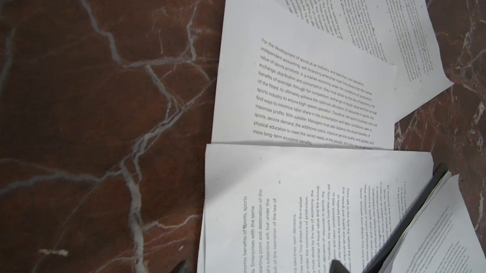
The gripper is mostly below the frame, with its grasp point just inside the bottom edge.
Operator: Estimate the sideways and vertical offset of the sheet located at (304, 90) from the gripper's line of sight. (in cm) Round it.
Robot: 4 centimetres to the right; 6 centimetres up.
Operator: How much more must the gripper move forward for its fingers to be level with the sheet located at (304, 90) in cm? Round it.
Robot: Approx. 12 centimetres.
